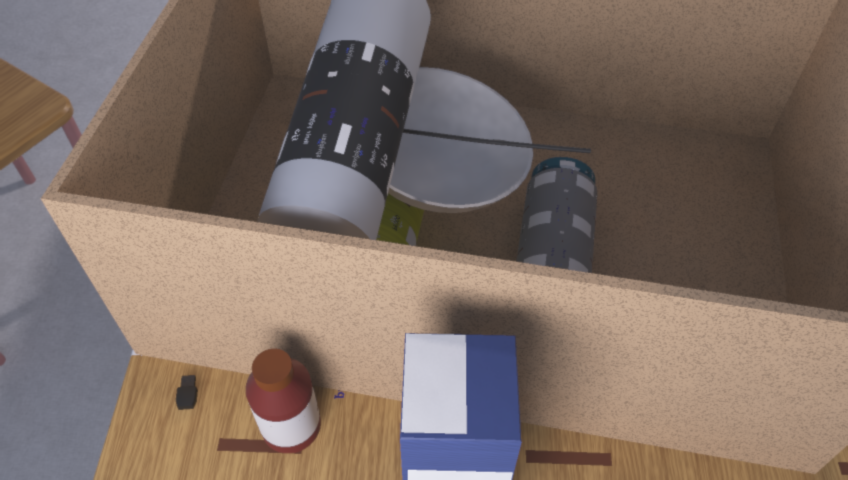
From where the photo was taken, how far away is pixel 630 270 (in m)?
0.758

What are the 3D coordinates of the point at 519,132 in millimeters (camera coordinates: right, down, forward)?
(90, -102, 725)

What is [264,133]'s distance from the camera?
87.3cm

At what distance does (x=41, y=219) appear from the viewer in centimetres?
192.4

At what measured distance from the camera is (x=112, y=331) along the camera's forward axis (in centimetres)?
172.8

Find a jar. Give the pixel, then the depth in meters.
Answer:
(559, 216), 0.709 meters

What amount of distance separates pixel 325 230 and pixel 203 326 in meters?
0.158

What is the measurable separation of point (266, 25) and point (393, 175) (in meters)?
0.291

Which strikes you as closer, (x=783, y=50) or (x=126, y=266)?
(x=126, y=266)

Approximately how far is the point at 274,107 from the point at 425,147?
9.67 inches

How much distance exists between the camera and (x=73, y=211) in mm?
535

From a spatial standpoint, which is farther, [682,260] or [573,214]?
[682,260]

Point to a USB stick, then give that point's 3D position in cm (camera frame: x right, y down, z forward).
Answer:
(187,393), at (-20.7, 13.4, 67.1)

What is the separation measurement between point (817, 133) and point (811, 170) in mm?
35

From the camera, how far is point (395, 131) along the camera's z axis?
59.7 cm

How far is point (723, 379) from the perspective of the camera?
0.547 meters

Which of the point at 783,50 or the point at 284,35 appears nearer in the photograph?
the point at 783,50

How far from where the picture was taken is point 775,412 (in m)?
0.570

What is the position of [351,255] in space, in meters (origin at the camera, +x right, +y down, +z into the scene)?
(-0.048, 0.010, 0.513)
